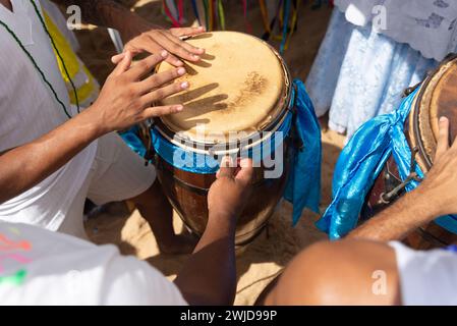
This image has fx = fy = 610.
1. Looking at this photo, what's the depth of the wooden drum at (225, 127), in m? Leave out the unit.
1.24
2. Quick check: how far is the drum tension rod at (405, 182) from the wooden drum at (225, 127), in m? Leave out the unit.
0.38
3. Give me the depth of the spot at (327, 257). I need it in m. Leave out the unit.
0.86
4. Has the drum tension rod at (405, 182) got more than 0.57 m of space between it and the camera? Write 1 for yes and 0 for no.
1
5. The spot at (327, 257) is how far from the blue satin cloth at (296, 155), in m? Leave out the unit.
0.66
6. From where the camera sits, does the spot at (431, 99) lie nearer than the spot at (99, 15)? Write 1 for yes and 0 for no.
1
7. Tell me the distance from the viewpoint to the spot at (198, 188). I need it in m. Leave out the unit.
1.35
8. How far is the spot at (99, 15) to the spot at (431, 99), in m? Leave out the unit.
0.78
